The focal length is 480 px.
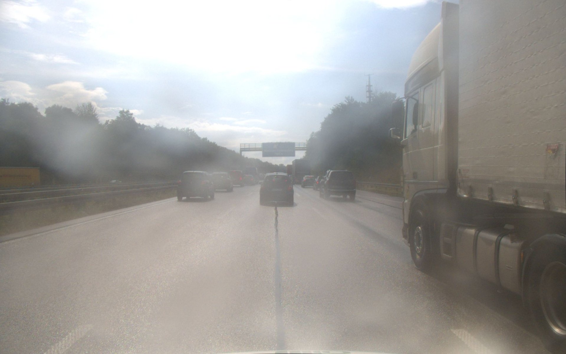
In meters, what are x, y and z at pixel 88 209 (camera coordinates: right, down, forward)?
(-7.47, 1.26, 17.86)

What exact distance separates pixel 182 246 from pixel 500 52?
23.4ft

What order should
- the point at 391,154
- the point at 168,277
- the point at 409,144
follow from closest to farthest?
1. the point at 168,277
2. the point at 409,144
3. the point at 391,154

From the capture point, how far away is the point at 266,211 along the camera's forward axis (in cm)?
1964

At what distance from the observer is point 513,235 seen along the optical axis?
510 cm

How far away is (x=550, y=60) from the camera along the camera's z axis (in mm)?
4253

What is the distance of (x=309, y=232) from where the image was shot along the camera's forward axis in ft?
41.5

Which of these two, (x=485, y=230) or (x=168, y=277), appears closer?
(x=485, y=230)

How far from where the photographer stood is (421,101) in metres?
8.01

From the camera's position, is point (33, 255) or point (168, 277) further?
point (33, 255)

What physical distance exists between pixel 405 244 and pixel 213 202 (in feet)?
57.9

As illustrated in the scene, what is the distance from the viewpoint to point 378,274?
7.38 m

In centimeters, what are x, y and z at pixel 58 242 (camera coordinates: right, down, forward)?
(-500, 143, 1039)

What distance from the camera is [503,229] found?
17.9 feet

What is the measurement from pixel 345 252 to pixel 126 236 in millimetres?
5763

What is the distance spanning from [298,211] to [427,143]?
40.5 ft

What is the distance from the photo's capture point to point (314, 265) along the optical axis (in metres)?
8.14

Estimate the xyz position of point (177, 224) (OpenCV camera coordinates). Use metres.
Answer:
(-3.45, 1.50, 14.97)

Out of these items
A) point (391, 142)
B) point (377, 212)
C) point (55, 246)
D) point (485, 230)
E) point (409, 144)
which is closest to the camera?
point (485, 230)

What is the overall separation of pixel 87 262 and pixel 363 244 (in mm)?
5497

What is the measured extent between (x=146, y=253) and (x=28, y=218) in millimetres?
6244

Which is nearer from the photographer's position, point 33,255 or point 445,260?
point 445,260

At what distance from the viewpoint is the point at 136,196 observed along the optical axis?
2488 centimetres
